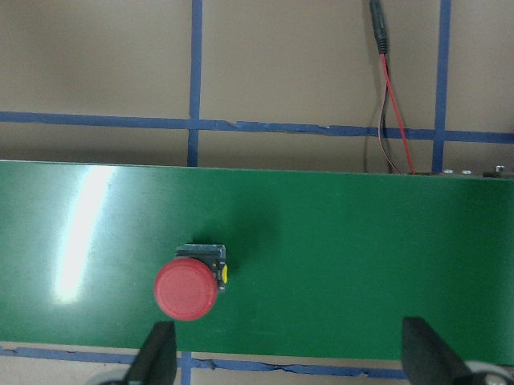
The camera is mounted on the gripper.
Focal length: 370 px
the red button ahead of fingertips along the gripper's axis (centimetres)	8
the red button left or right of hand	left
